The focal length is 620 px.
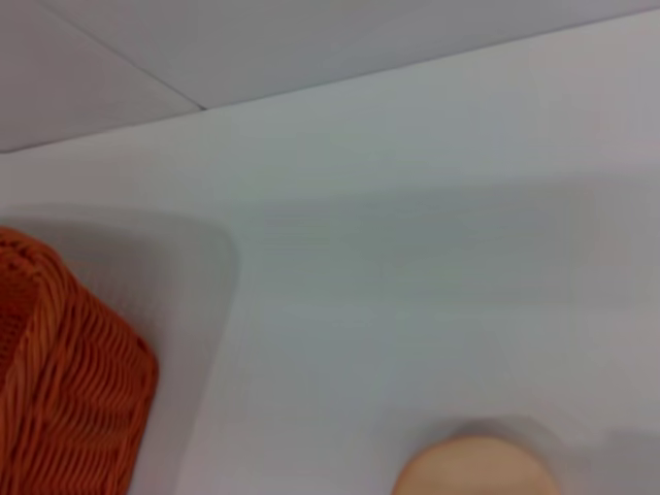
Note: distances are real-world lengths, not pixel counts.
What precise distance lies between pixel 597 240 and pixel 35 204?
409 millimetres

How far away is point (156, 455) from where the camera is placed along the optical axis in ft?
1.082

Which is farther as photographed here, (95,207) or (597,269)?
(95,207)

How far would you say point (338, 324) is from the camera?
291 millimetres

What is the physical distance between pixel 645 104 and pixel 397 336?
13.5 centimetres

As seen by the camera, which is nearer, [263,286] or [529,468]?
[529,468]

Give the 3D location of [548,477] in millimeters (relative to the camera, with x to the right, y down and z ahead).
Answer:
(70, 76, 208)

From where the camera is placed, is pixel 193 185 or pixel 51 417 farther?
pixel 193 185

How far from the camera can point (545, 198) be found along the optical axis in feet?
0.833

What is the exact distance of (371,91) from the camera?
0.324m

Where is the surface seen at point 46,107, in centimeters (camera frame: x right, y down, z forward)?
(-19.9, -9.7, 43.3)

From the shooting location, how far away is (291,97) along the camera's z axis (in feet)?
1.173

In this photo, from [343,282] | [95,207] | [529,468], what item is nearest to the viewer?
[529,468]

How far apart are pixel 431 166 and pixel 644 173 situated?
0.090m

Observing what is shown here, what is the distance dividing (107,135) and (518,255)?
12.72 inches

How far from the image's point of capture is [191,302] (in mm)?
351

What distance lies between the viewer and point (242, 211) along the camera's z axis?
35.1 centimetres

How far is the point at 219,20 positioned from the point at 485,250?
0.171 m

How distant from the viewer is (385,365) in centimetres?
27.1

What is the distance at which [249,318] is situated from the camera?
0.324 m

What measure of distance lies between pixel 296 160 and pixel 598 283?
0.562 feet

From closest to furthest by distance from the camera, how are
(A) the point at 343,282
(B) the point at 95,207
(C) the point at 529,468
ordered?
1. (C) the point at 529,468
2. (A) the point at 343,282
3. (B) the point at 95,207

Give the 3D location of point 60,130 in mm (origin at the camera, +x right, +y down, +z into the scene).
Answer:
(-205, -88, 468)
